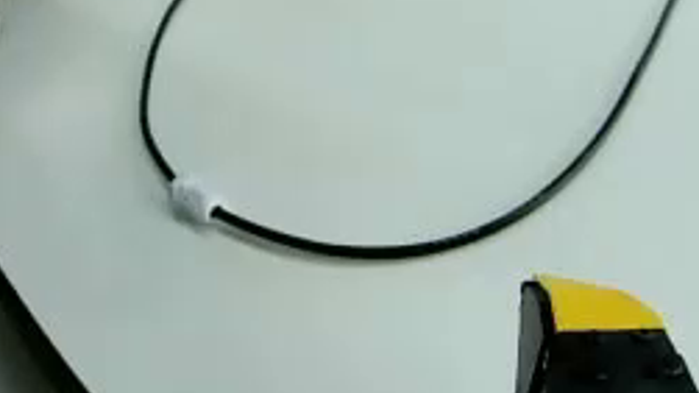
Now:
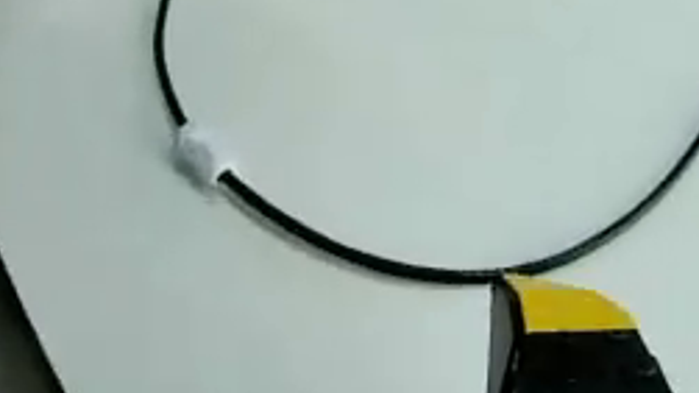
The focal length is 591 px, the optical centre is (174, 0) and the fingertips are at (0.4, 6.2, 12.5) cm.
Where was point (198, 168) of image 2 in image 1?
[192, 210]
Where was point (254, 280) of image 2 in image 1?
[255, 293]
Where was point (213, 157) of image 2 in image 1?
[203, 197]
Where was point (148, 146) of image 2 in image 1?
[146, 202]
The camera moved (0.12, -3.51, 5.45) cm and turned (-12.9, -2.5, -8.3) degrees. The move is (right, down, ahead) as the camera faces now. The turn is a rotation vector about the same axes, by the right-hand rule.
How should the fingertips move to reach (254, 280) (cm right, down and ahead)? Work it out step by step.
In image 1: (255, 293)
Lens distortion: large, but it mostly cancels out here
Without the rotation = (255, 293) rotated by (12.9, 2.5, 8.3) degrees = (243, 152)
Shift in y = 152 - 280 = -128 px
Pixels from centre = 152 - 0 = 152 px
Depth = (focal length × move down - pixels from centre × move ahead) / shift = (591 × (-3.51) - 152 × 5.45) / (-128) = (-2074.41 - 828.4) / (-128) = -2902.81 / (-128) = 22.7 cm
Right of the camera ≈ 3.4 cm
Down from the camera ≈ 11.7 cm
From the fingertips = (right, down, depth) - fingertips = (3.4, 11.7, 22.7) - (0.4, 6.2, 12.5) = (3.0, 5.5, 10.2) cm
Between the fingers? no
